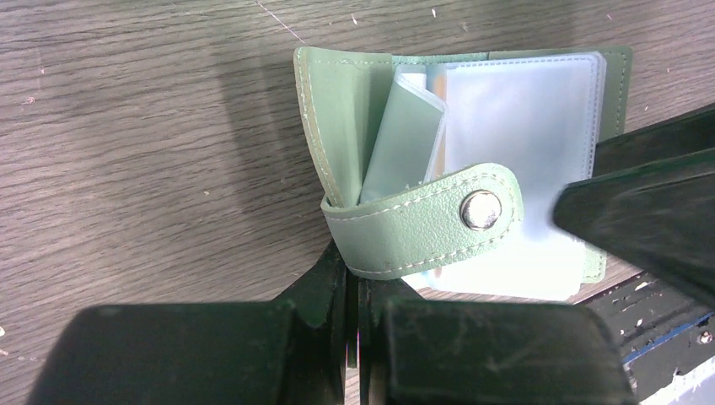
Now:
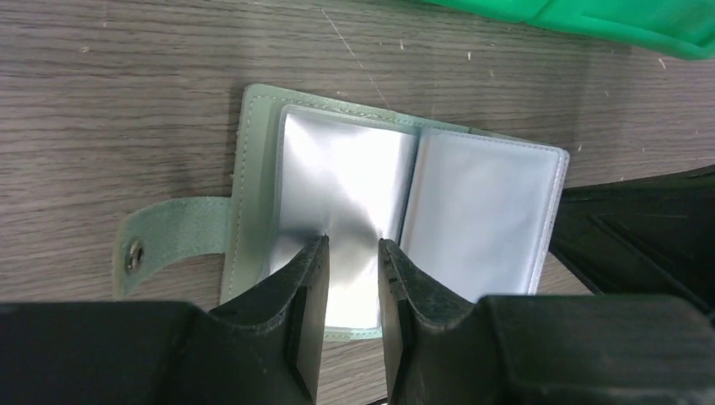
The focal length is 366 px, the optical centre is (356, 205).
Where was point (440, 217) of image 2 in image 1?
hidden
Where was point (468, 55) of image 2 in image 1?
[432, 12]
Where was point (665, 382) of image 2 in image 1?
on the gripper
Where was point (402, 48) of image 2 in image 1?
[356, 23]
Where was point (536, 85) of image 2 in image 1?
[520, 27]
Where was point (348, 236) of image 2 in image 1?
hidden
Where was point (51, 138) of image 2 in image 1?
[22, 192]
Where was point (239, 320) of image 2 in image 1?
on the gripper
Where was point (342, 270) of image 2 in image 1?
hidden
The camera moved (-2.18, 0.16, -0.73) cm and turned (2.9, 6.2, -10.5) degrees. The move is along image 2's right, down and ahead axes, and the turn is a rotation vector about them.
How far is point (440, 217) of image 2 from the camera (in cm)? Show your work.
In image 1: hidden, so can't triangulate
Estimated depth ≈ 15.8 cm
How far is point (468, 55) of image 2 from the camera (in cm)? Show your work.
In image 1: (432, 12)
Lens distortion: small
Without the rotation = (432, 12) rotated by (-2.9, -6.2, 10.5) degrees = (421, 51)
Parallax in x = 421 - 468 = -47 px
Pixels from centre = 421 - 356 = 65 px
Depth = (focal length * move right - pixels from centre * move ahead) / parallax = (366 * (-2.18) - 65 * (-0.73)) / (-47) = (-797.88 - (-47.45)) / (-47) = -750.43 / (-47) = 16.0 cm
